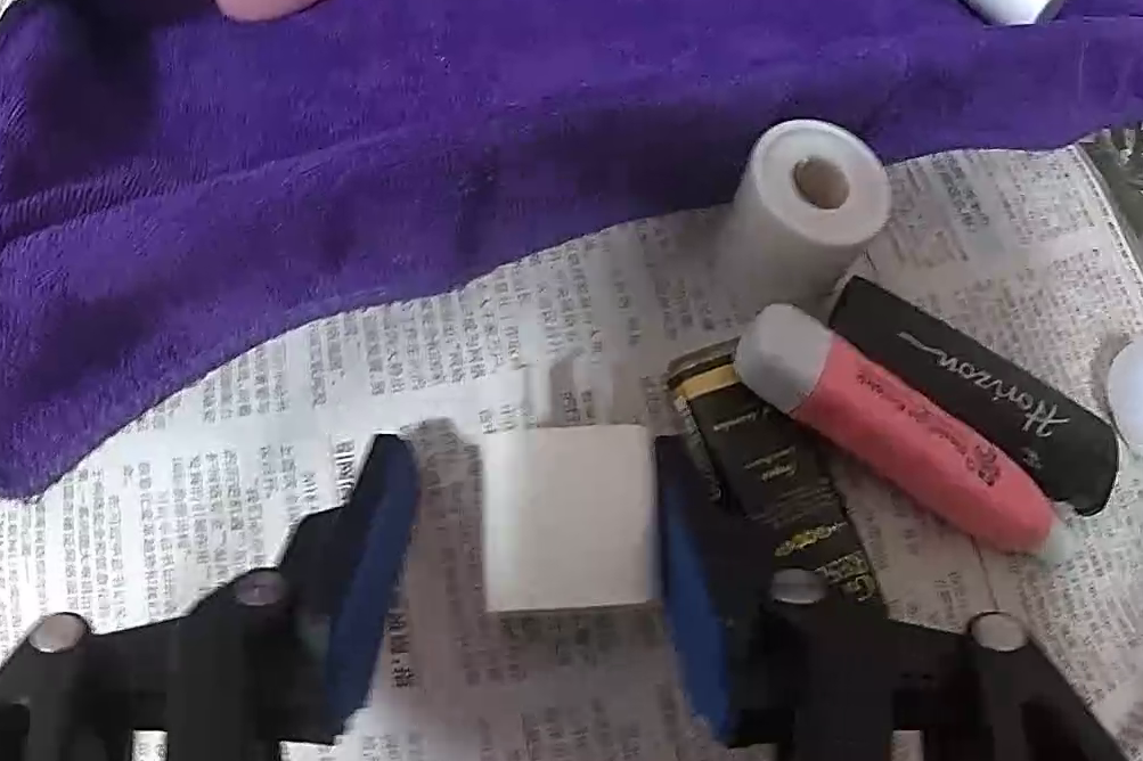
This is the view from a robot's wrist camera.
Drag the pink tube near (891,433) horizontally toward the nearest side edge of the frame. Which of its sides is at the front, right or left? Right
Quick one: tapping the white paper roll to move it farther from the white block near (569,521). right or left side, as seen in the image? Left
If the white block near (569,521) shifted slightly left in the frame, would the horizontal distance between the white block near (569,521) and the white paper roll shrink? No
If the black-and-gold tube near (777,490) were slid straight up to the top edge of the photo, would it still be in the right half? Yes
